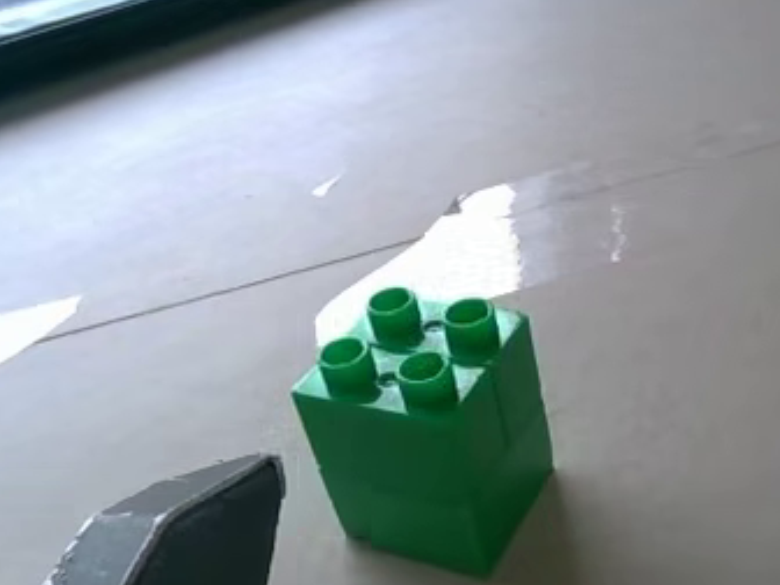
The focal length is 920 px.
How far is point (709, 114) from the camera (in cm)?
29.4
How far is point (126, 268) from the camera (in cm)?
28.1
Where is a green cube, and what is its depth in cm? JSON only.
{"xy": [425, 428], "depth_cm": 14.5}
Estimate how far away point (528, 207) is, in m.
0.269
